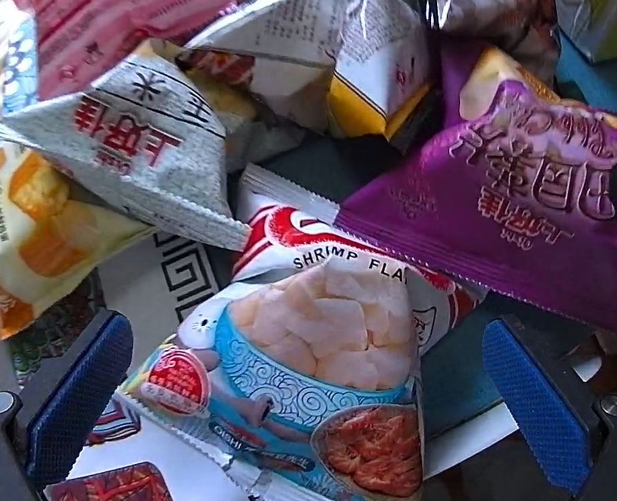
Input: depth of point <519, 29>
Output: In this image, the depth of point <519, 29> is roughly 17 cm.
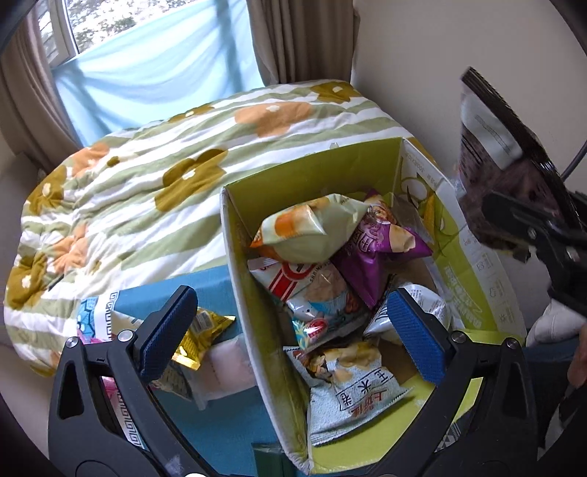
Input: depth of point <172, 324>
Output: In this image, the depth of point <172, 324> is roughly 8 cm.
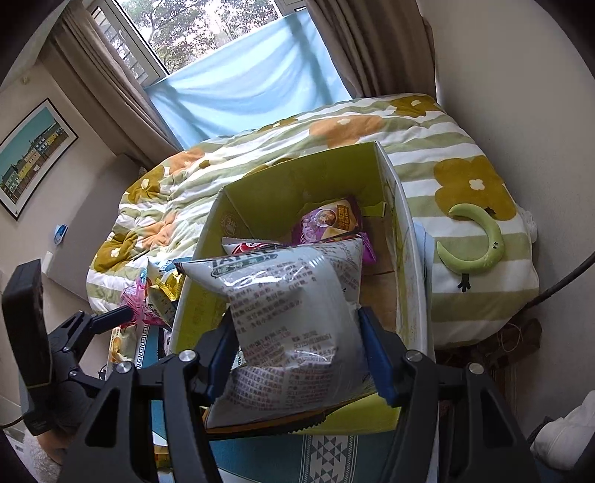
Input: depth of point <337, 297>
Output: In this image, the depth of point <337, 297> is roughly 10 cm.
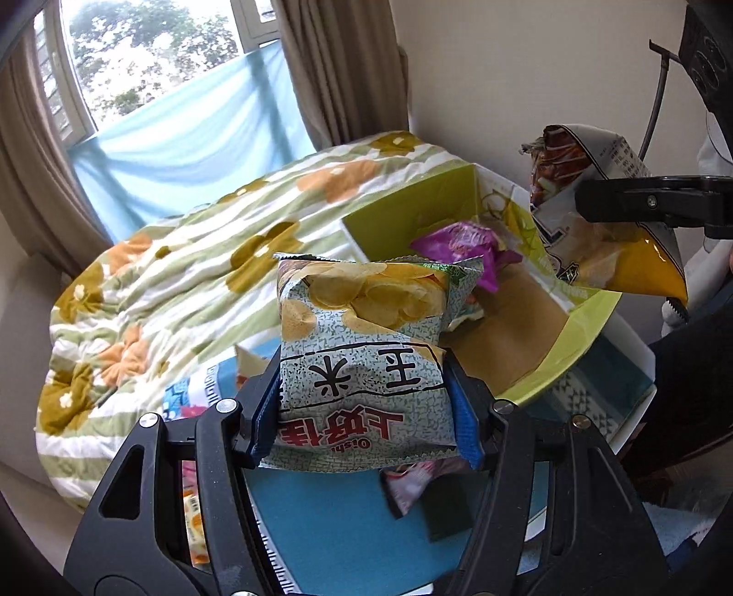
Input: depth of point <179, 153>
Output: In this image, the depth of point <179, 153> is roughly 106 cm.
